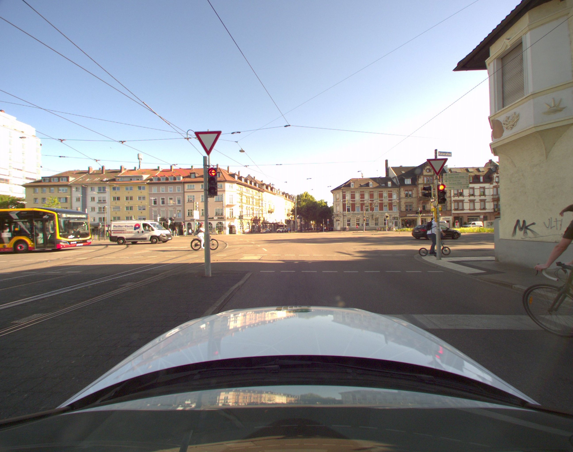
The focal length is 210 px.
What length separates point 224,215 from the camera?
58.0 m

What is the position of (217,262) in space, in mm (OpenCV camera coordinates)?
(-2891, 1506, 8524)

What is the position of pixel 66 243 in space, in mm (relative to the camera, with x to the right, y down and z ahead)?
(-16803, 1394, 16073)

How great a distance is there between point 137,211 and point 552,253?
71637 millimetres

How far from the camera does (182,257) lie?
420 inches

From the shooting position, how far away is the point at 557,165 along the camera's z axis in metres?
5.87

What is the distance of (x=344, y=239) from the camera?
70.5 ft

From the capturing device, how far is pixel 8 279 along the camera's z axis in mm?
6379

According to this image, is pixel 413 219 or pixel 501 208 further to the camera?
pixel 413 219

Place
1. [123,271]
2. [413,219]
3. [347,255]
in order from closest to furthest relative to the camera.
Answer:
[123,271]
[347,255]
[413,219]

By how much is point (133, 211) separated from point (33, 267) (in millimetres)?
59841

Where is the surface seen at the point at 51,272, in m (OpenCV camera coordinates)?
(-8.24, 1.62, 7.41)

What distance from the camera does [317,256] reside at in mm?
10388

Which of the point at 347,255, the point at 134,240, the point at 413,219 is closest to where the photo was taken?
the point at 347,255

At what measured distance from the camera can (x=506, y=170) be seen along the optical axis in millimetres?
7296

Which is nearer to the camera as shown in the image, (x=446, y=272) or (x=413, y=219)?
(x=446, y=272)

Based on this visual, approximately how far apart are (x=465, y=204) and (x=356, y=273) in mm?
67415

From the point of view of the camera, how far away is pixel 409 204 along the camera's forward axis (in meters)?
57.2

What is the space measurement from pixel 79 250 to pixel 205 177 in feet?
54.8

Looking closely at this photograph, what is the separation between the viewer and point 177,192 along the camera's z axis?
58346mm

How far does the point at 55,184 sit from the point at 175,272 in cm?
7998

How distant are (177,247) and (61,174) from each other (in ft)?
260

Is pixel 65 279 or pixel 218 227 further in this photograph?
pixel 218 227
